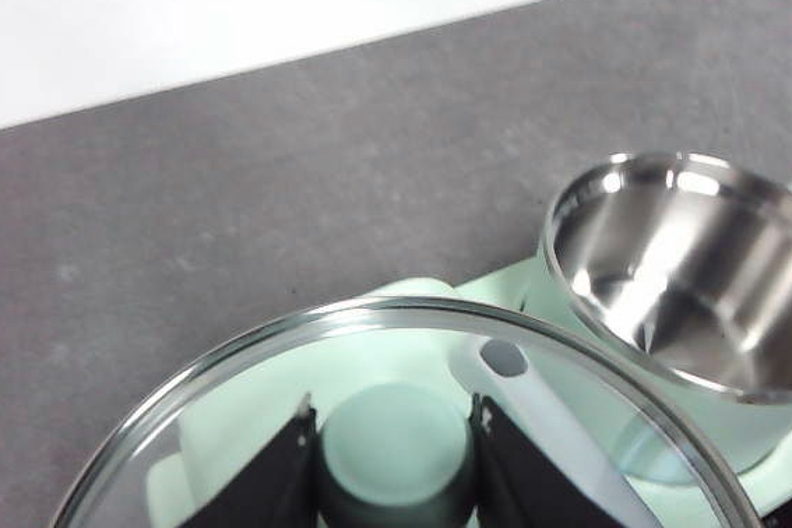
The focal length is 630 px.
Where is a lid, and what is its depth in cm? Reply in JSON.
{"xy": [396, 416], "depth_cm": 11.3}
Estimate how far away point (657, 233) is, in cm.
38.4
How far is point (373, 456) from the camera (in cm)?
10.6
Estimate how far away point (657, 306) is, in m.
0.40
